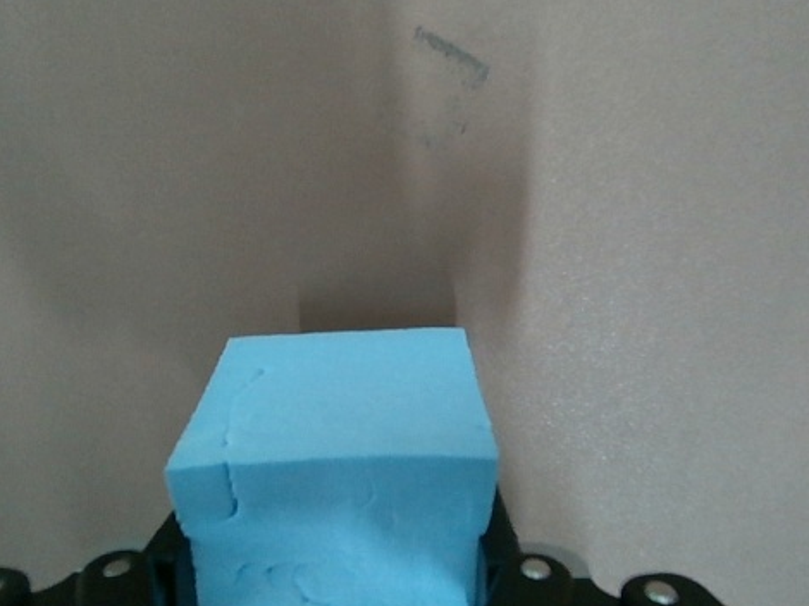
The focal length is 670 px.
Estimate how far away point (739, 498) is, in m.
0.189
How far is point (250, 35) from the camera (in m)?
0.160
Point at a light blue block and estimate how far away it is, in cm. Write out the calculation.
Pixel: (334, 460)
Opposite edges: (176, 507), (491, 507)
Span in the image = 491 - 176 = 315 px
Physical span ≈ 5.6 cm
Distance from the camera = focal length · physical span / span in the image = 670 · 5.6 / 315 = 11.9 cm
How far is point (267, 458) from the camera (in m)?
0.115
